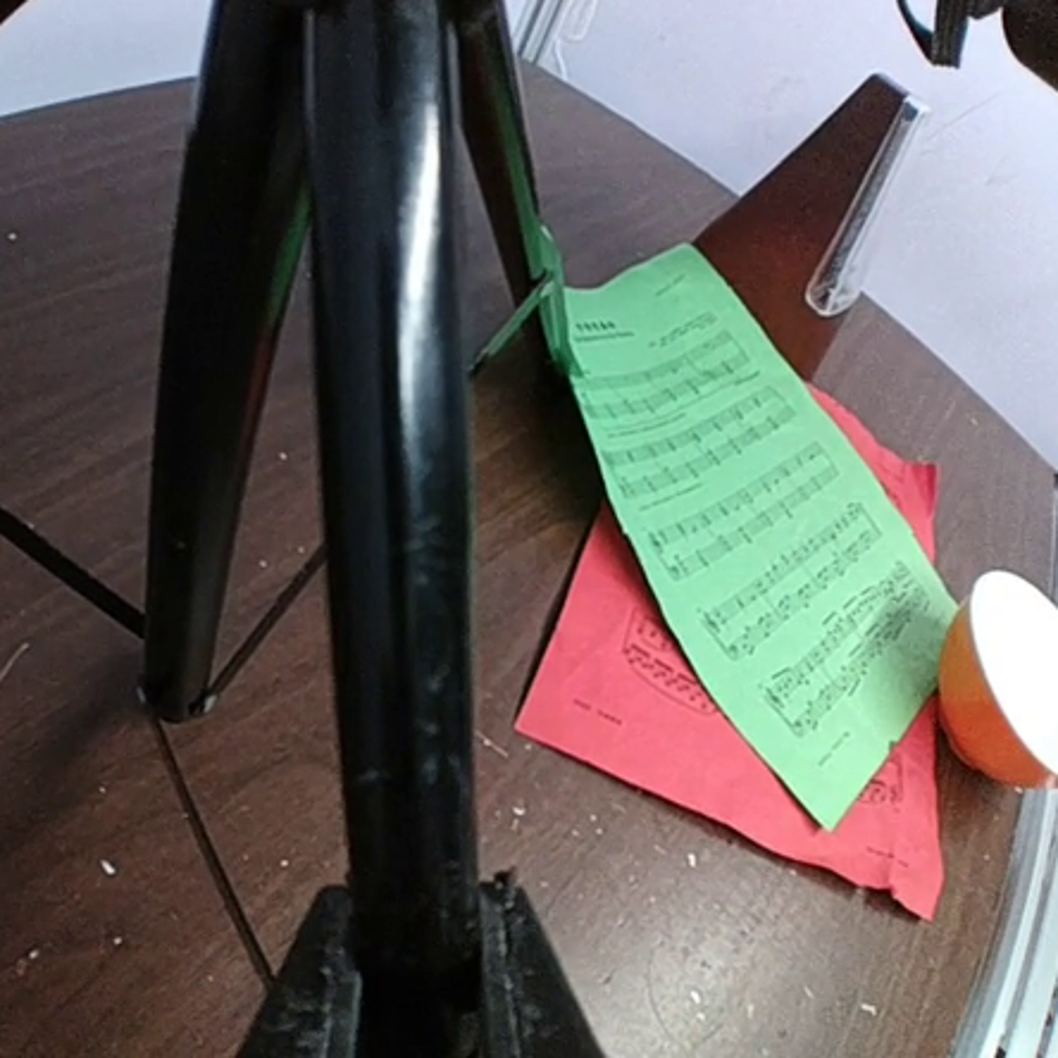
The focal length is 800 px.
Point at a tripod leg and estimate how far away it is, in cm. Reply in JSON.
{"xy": [241, 218], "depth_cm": 10.4}
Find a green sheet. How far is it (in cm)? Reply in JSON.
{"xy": [808, 611], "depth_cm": 34.7}
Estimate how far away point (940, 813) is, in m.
0.297
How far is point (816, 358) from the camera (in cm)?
46.4
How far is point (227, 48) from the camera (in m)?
0.086
